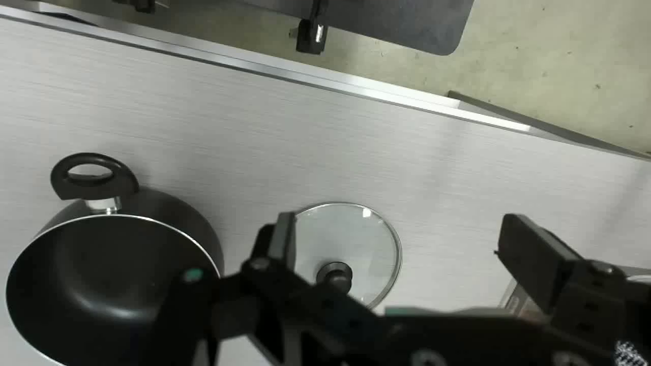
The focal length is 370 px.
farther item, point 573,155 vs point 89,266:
point 573,155
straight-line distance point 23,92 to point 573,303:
55.8 cm
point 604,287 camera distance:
10.6 cm
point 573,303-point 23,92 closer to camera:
point 573,303
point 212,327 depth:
9.8 cm
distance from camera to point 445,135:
57.9 cm
